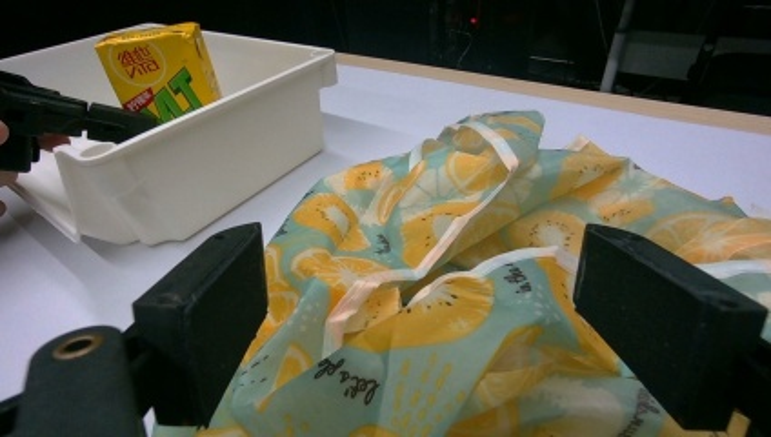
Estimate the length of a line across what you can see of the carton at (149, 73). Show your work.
Physical size ≈ 7.0 cm
Opposite edges: (114, 85), (207, 54)
Size in pixels = √((207 − 114)² + (85 − 54)²) = 98 px
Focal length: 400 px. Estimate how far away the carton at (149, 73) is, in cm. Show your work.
Distance = focal length × physical size / size in pixels = 400 × 7.0 / 98 = 28.6 cm
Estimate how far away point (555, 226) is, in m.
0.20
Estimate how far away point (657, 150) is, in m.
0.31
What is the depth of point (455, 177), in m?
0.20
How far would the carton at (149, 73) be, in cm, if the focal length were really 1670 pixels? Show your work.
Distance = focal length × physical size / size in pixels = 1670 × 7.0 / 98 = 119.3 cm
